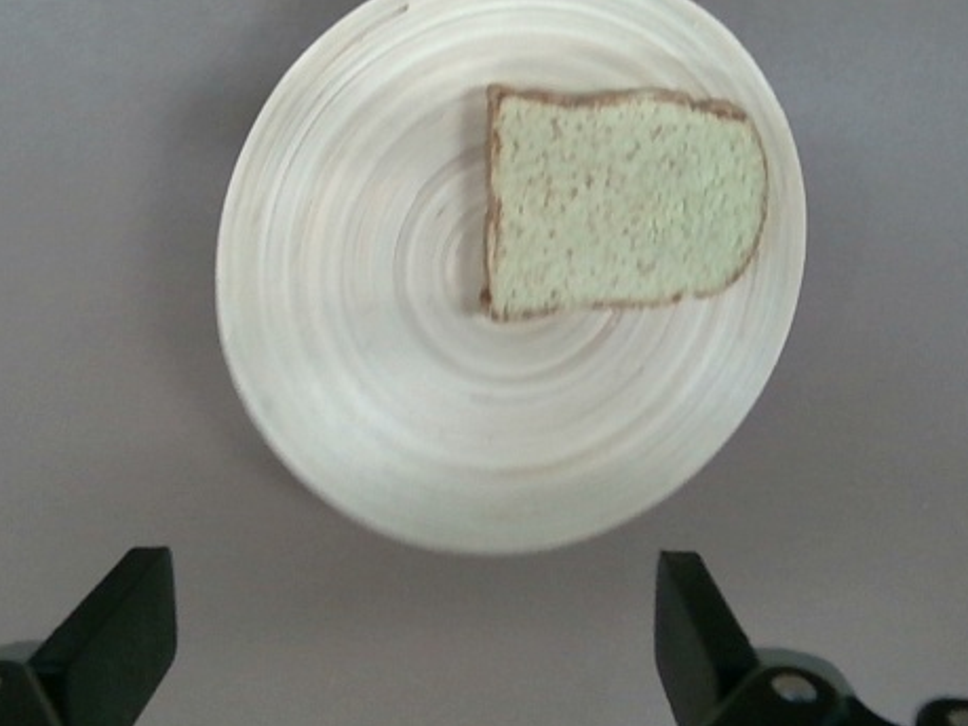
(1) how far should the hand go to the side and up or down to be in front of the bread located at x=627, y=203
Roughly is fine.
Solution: Right by 4 inches, up by 3 inches
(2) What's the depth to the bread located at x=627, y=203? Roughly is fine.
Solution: Approximately 16 inches
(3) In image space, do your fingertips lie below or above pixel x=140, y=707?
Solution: Above
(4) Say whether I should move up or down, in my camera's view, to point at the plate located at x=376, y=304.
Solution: Up
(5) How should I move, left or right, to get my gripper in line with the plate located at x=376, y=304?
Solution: Left
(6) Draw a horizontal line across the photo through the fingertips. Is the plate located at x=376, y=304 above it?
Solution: Yes
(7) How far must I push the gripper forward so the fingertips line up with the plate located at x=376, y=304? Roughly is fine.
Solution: Approximately 10 inches
